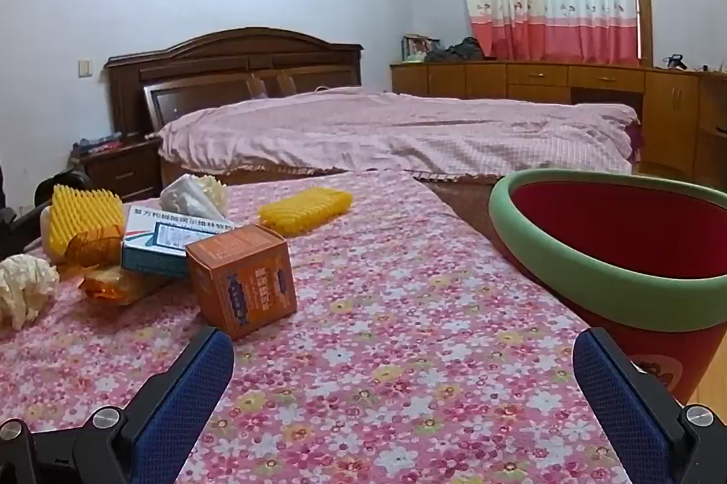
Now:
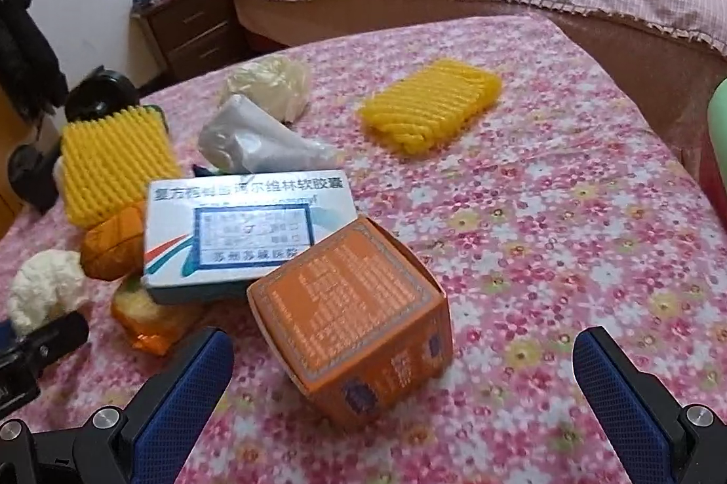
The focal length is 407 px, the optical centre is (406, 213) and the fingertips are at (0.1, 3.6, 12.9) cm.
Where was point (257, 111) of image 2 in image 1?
[197, 189]
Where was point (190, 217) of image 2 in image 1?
[153, 224]
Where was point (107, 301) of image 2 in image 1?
[69, 298]
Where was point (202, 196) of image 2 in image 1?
[161, 218]
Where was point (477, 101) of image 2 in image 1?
[334, 205]
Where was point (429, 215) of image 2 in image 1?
[294, 257]
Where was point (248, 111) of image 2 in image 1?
[192, 185]
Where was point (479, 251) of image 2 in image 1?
[321, 269]
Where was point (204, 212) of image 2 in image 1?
[161, 224]
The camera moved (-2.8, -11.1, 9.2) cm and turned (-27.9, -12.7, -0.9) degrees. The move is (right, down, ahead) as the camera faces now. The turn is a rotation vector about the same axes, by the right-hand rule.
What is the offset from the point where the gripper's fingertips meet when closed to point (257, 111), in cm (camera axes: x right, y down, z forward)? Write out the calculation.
Match in image 1: (197, 189)
Lens distortion: large, but it mostly cancels out here
With the camera's turn undone = (197, 189) rotated by (27.9, 12.7, 0.9) degrees = (281, -25)
Shift in y = -25 - 111 = -136 px
Pixels from centre = -25 - 213 = -238 px
Depth = (focal length * move down - pixels from centre * move ahead) / shift = (407 * (-11.1) - (-238) * 9.2) / (-136) = (-4517.7 - (-2189.6)) / (-136) = -2328.1 / (-136) = 17.1 cm
Right of the camera ~ -6.7 cm
Down from the camera ~ -4.6 cm
Offset = (right, down, depth) - fingertips = (-6.7, -4.6, 17.1) - (0.1, 3.6, 12.9) = (-6.8, -8.2, 4.2) cm
Between the fingers? no
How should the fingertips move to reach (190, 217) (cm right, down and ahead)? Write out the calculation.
Match in image 1: (153, 224)
Lens distortion: large, but it mostly cancels out here
With the camera's turn undone = (153, 224) rotated by (27.9, 12.7, 0.9) degrees = (247, 18)
Shift in y = 18 - 217 = -199 px
Pixels from centre = 18 - 213 = -195 px
Depth = (focal length * move down - pixels from centre * move ahead) / shift = (407 * (-11.1) - (-195) * 9.2) / (-199) = (-4517.7 - (-1794)) / (-199) = -2723.7 / (-199) = 13.7 cm
Right of the camera ~ -8.1 cm
Down from the camera ~ 0.1 cm
Offset = (right, down, depth) - fingertips = (-8.1, 0.1, 13.7) - (0.1, 3.6, 12.9) = (-8.2, -3.5, 0.8) cm
Between the fingers? no
